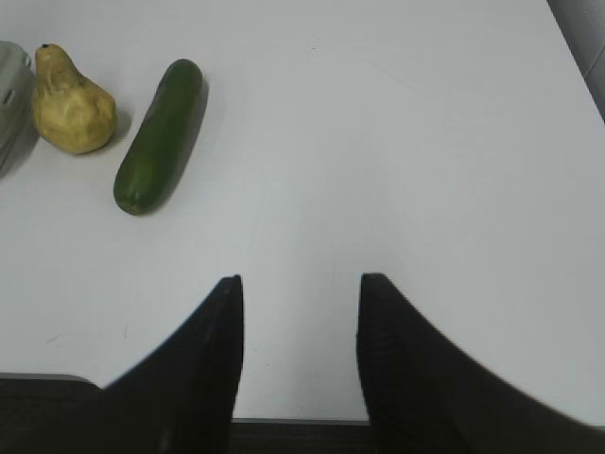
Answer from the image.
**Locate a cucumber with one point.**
(158, 135)

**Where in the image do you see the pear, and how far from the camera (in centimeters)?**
(71, 103), 39.0 centimetres

